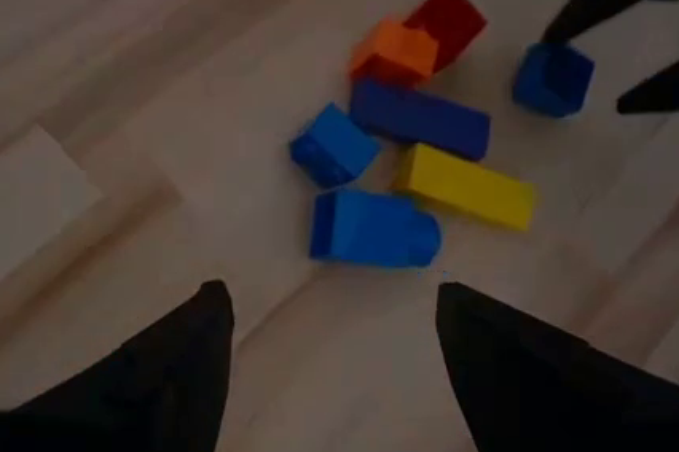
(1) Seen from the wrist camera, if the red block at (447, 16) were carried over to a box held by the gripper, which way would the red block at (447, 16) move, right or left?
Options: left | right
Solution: left
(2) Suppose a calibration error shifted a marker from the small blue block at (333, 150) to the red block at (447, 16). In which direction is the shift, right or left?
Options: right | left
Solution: right
